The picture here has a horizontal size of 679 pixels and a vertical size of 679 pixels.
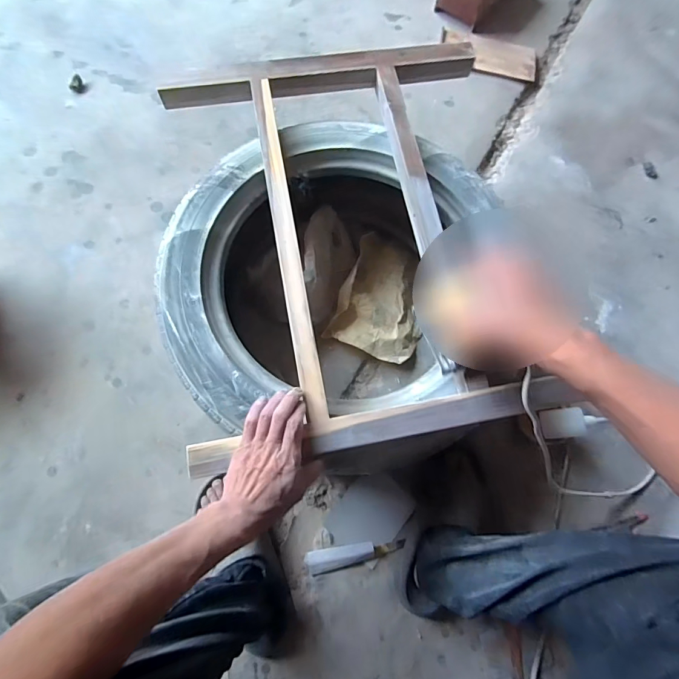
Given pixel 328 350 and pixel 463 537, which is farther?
pixel 328 350

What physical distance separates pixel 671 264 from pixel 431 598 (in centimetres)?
87.0

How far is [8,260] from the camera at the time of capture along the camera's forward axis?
2.752ft

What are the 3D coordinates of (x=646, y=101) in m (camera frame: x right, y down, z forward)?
(0.811, -0.627, 1.062)

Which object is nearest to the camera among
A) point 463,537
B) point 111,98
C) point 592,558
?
point 592,558

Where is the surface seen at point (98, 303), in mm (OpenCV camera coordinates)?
(-491, -74, 821)

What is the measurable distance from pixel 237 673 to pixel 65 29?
1.54m

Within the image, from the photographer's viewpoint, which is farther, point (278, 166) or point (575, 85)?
point (575, 85)

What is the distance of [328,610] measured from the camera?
672 millimetres

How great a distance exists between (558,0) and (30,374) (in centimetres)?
163.0

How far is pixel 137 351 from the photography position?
800 millimetres

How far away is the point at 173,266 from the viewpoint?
61.1cm

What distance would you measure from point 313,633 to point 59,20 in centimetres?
157.7

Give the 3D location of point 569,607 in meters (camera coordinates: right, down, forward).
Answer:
(0.269, 0.313, 0.470)

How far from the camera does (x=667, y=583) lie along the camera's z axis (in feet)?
1.36

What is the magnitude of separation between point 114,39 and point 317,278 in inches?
37.15

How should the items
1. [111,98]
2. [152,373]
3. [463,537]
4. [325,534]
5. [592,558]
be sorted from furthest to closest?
[111,98] → [152,373] → [325,534] → [463,537] → [592,558]

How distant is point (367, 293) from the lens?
819mm

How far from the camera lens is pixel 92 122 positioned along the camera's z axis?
969 millimetres

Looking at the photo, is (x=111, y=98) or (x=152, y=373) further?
(x=111, y=98)

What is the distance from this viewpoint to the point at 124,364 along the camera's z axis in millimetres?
790

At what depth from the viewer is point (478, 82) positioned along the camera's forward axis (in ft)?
3.41

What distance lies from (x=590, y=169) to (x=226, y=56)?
942 millimetres
